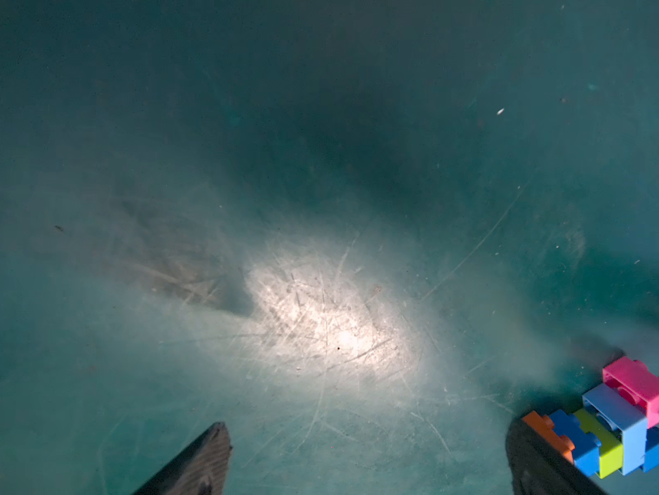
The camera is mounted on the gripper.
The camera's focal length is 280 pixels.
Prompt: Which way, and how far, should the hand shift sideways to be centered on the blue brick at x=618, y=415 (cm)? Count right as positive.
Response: +17.4

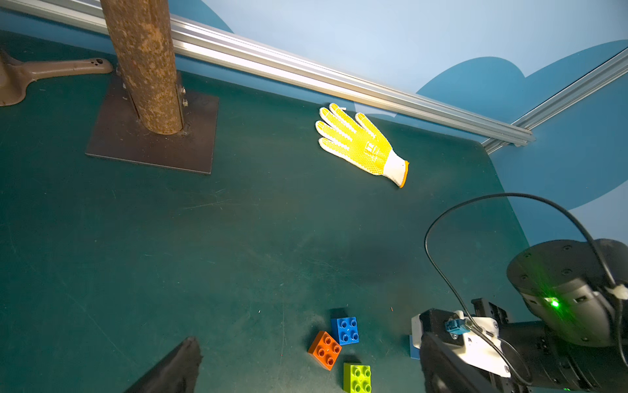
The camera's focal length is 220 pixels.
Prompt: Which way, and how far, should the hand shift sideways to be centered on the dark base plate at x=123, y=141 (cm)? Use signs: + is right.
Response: -25.1

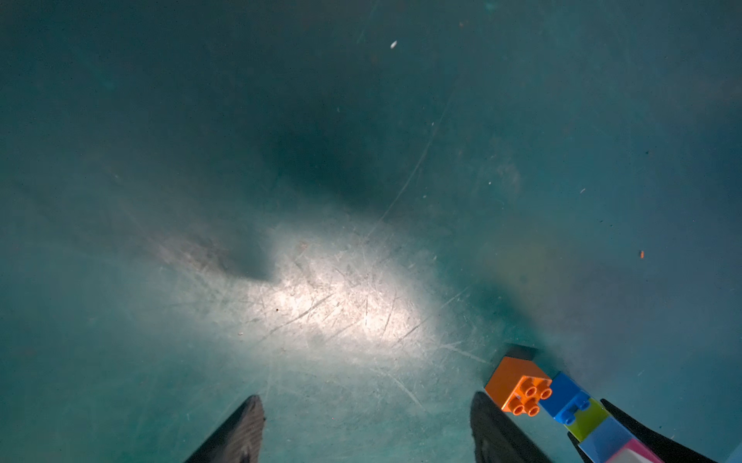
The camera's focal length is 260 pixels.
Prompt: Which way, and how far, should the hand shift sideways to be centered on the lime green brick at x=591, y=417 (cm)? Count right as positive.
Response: +16.7

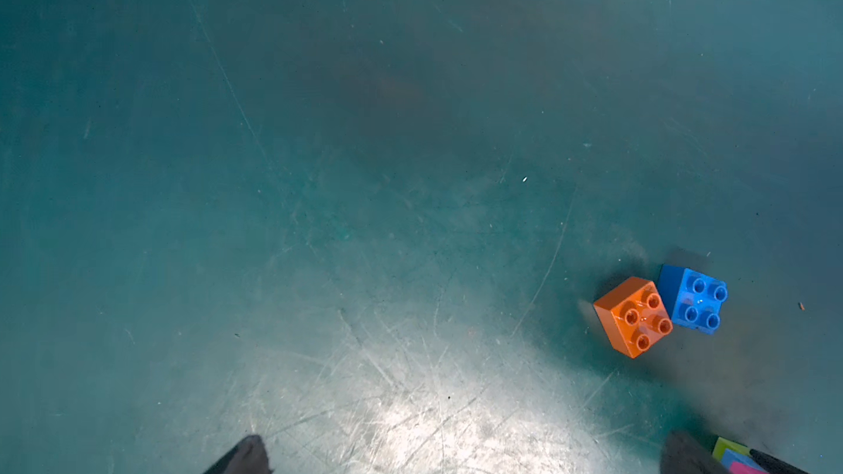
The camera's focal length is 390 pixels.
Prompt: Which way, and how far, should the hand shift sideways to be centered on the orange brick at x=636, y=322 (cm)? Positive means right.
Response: +9.7

